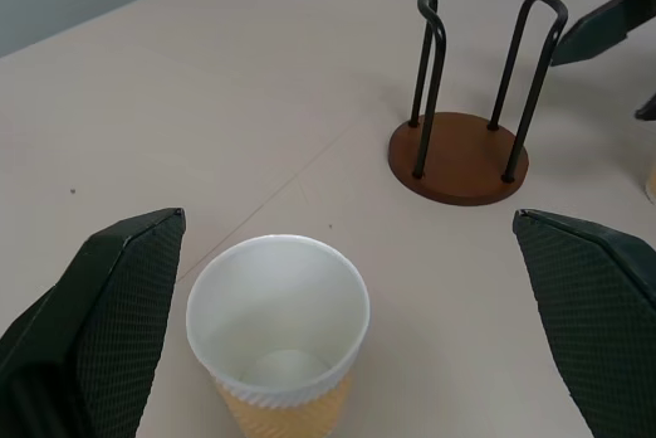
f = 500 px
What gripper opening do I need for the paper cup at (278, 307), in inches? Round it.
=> I'd say 3 in.
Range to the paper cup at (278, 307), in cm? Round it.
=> 24 cm, roughly.
